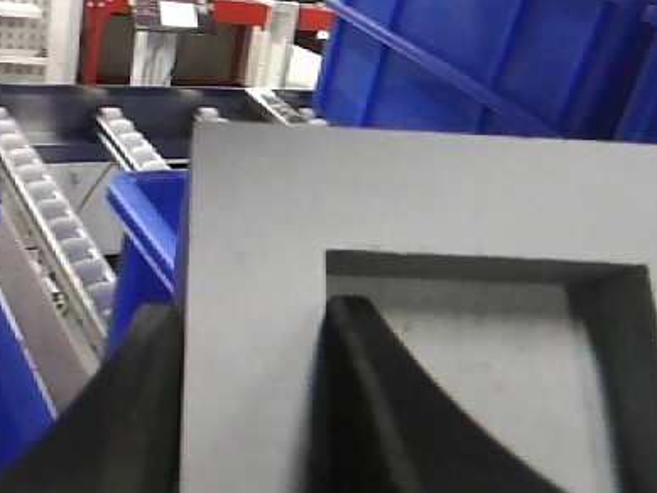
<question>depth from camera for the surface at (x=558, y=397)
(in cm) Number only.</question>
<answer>13.8</answer>
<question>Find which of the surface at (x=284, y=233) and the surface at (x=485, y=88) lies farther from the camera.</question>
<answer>surface at (x=485, y=88)</answer>
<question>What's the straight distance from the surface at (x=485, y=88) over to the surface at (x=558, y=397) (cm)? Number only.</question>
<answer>89.2</answer>
